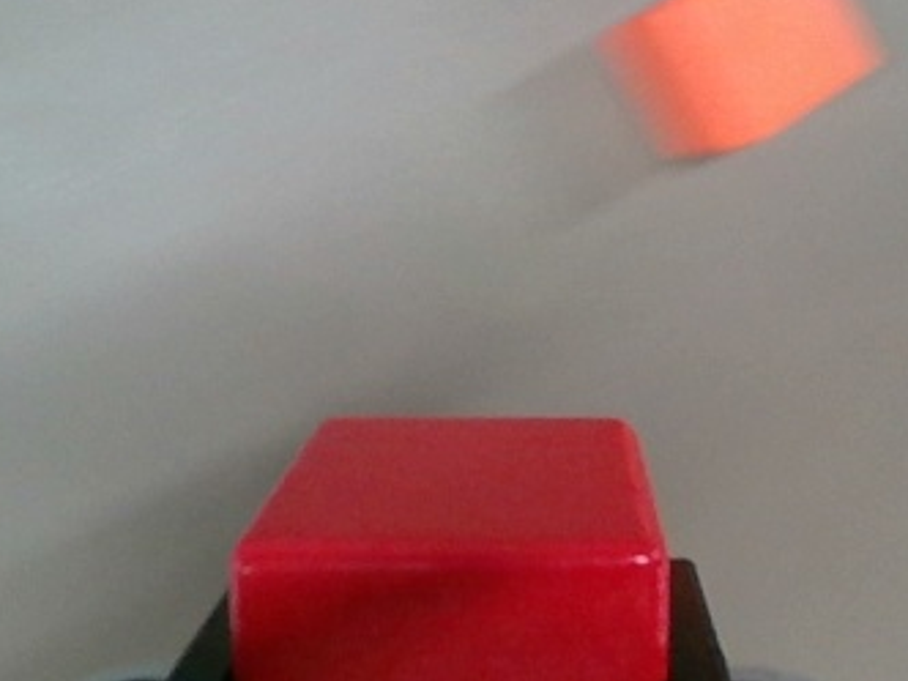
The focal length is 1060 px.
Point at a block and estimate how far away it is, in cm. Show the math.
Pixel: (455, 581)
Opposite edges: (233, 637), (665, 637)
Span in pixels = 665 - 233 = 432 px
Real span: about 4.9 cm
Distance from the camera = focal length * real span / span in pixels = 1060 * 4.9 / 432 = 12.0 cm
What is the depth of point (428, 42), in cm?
34.2
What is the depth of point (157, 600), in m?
0.318
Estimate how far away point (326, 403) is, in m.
0.333
